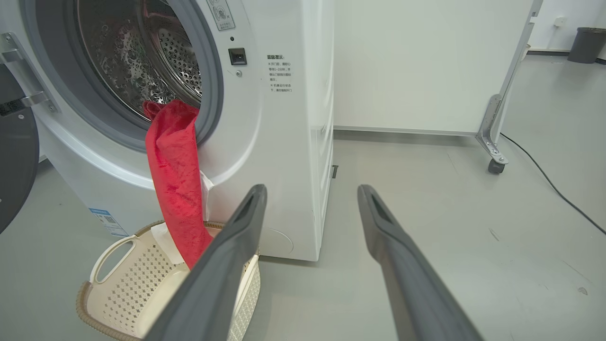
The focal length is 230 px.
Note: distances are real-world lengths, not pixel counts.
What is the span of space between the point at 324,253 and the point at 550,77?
239.7cm

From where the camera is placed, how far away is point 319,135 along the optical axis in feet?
1.425

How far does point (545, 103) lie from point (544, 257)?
128.6cm

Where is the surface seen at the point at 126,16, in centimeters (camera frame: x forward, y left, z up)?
(52.3, 41.0, 39.9)

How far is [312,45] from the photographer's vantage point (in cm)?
29.1

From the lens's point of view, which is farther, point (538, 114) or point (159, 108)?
point (538, 114)

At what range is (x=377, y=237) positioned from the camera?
94 mm

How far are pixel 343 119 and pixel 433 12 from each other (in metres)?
0.426

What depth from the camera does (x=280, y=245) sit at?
521 millimetres

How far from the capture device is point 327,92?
54.6 cm

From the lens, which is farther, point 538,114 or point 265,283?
point 538,114

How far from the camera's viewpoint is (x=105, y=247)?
62.9 centimetres

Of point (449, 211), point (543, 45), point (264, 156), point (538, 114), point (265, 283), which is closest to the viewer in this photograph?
point (264, 156)

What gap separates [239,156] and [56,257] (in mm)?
655

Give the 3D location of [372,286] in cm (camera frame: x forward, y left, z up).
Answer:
(51.6, -15.8, -22.2)

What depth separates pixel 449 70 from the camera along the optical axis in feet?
2.467

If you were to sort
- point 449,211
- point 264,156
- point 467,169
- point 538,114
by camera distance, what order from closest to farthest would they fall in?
point 264,156, point 449,211, point 467,169, point 538,114

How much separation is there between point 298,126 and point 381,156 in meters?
0.676

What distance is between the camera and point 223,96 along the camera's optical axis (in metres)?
0.338

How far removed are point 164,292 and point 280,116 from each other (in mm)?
472

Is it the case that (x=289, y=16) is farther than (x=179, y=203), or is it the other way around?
(x=179, y=203)

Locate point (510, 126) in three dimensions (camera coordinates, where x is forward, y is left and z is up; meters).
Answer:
(1.075, -0.991, 0.289)

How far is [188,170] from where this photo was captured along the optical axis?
386 millimetres
